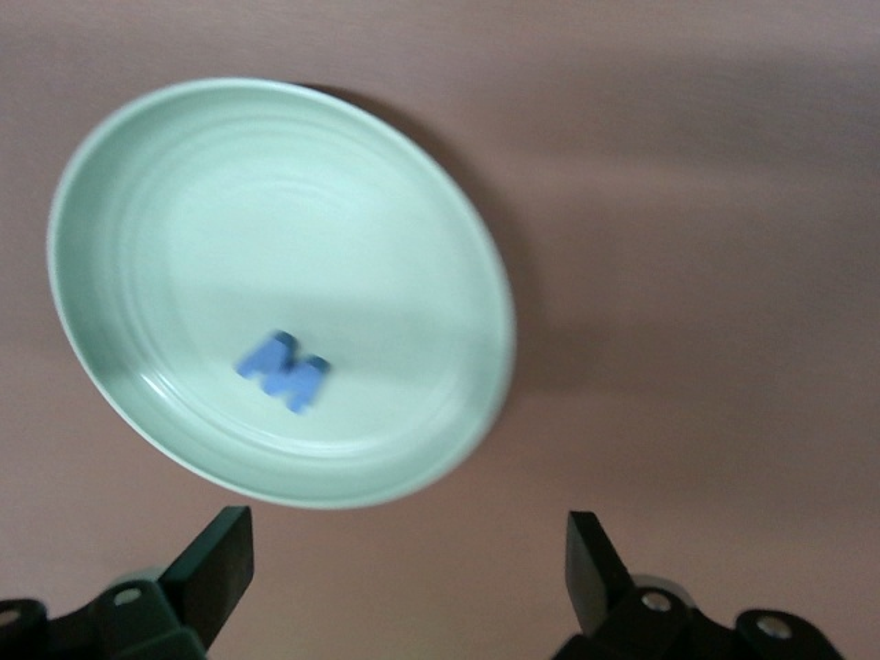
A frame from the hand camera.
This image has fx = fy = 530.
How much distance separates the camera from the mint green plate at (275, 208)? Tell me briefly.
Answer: The mint green plate at (275, 208) appears at a camera distance of 22.7 centimeters.
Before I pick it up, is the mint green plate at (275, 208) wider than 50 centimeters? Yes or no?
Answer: no
